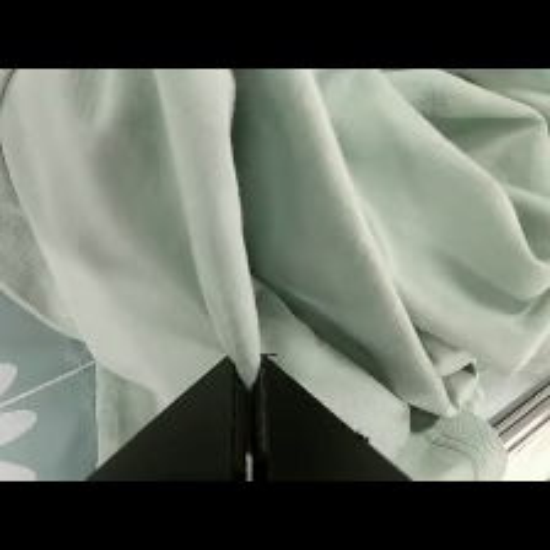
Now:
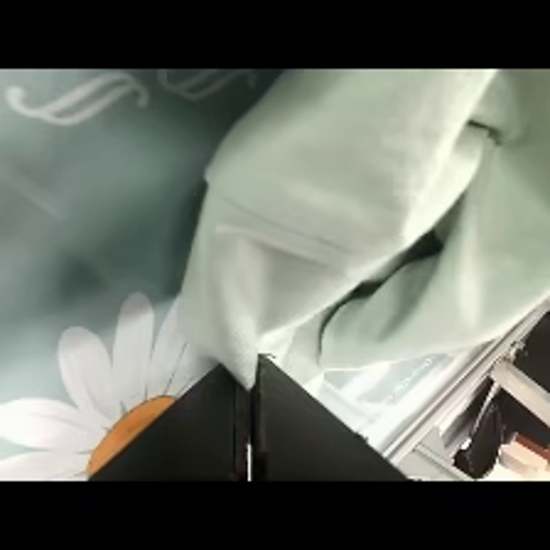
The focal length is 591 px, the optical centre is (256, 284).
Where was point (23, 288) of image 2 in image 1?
out of view
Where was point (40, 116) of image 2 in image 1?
out of view
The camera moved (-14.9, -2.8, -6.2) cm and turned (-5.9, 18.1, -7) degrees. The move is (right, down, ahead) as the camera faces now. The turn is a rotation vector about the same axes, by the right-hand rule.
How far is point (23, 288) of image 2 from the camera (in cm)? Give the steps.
Match in image 1: out of view, so can't triangulate
Depth ≈ 13.5 cm
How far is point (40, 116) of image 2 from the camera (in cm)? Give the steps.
Match in image 1: out of view, so can't triangulate
Depth ≈ 12.1 cm
